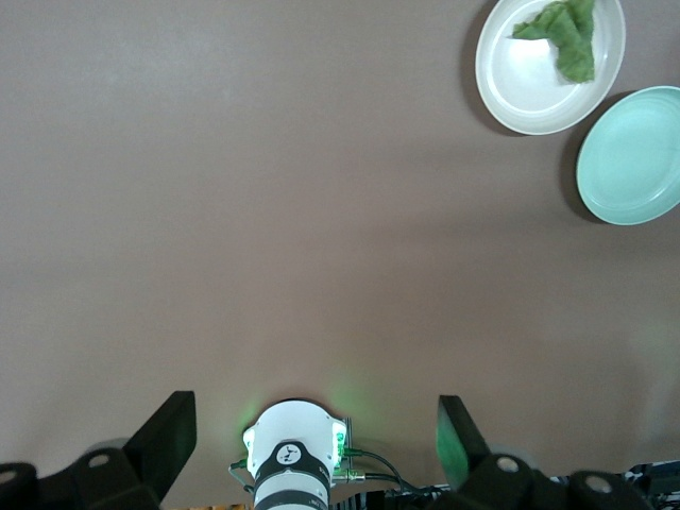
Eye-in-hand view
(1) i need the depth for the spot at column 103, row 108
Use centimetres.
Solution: 53.9 cm
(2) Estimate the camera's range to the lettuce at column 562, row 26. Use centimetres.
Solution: 51.7 cm
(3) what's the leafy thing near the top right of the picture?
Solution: it's a piece of green lettuce.
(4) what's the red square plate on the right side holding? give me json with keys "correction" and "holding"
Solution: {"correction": "the plate at the right edge is round and mint green, not red and square", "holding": "nothing"}
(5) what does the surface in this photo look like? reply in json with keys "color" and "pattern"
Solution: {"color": "grayish brown", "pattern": "plain"}
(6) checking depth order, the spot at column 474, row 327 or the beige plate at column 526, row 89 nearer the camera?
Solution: the beige plate at column 526, row 89
